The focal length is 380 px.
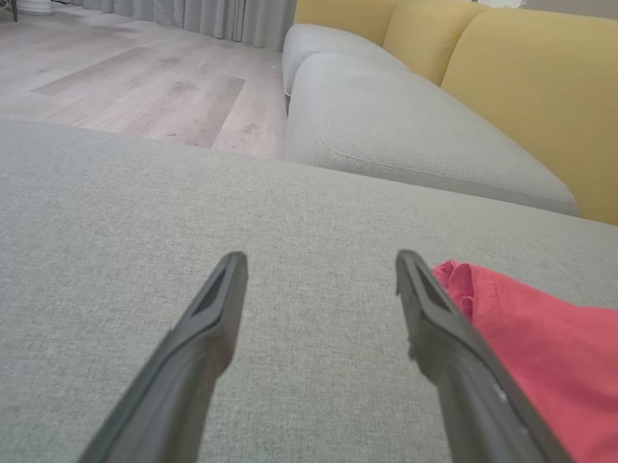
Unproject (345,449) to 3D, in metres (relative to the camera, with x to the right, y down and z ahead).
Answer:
(0.017, 0.105, 0.177)

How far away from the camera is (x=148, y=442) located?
2.18 inches

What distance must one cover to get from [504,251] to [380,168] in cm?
31.4

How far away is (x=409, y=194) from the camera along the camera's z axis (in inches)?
17.04

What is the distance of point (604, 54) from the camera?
30.79 inches

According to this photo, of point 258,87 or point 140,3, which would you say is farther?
point 140,3

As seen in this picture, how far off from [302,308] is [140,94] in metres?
1.713

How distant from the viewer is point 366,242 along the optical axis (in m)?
0.314

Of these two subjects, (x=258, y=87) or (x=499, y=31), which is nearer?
(x=499, y=31)

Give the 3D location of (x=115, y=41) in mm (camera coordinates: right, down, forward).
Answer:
(-1215, -1191, 2346)

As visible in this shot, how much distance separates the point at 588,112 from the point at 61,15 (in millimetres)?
3362

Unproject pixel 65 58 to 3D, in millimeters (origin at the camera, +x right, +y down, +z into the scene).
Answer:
(-1200, -854, 1843)

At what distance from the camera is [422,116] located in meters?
0.815

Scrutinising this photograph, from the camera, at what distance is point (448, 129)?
0.774 metres

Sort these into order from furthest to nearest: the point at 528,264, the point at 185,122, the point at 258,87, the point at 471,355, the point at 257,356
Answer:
the point at 258,87 > the point at 185,122 > the point at 528,264 > the point at 257,356 > the point at 471,355

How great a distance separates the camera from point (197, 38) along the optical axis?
3100 mm

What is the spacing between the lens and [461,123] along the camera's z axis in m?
0.857

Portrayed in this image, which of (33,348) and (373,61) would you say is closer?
(33,348)

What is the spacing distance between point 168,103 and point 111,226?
1.529 metres

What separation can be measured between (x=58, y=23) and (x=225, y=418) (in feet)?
10.459

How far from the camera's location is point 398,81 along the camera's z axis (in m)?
1.135

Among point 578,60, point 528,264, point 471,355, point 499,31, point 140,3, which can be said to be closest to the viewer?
point 471,355

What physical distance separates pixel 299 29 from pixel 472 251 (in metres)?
2.269
